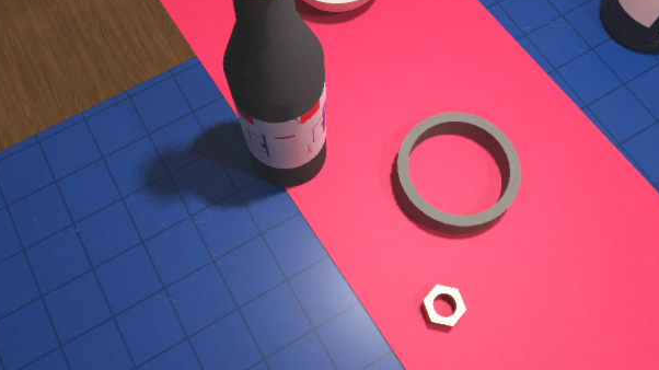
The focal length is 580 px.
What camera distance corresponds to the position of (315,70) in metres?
0.328

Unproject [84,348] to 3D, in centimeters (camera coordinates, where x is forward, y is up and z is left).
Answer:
(41.9, -11.7, 17.5)

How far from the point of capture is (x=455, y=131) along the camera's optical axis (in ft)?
1.534

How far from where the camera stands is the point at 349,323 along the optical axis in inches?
16.70

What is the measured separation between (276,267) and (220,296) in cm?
4.6

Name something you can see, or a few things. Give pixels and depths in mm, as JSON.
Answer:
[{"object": "bottle", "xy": [273, 58], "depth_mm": 302}]

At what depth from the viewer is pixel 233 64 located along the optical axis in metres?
0.318

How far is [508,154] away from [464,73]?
91 mm

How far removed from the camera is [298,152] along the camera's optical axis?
39.8 centimetres

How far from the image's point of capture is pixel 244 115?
0.356 meters

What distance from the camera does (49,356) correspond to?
0.417 meters

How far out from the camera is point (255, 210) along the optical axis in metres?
0.453

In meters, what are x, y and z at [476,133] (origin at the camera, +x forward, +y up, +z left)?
(0.458, 0.041, -0.116)
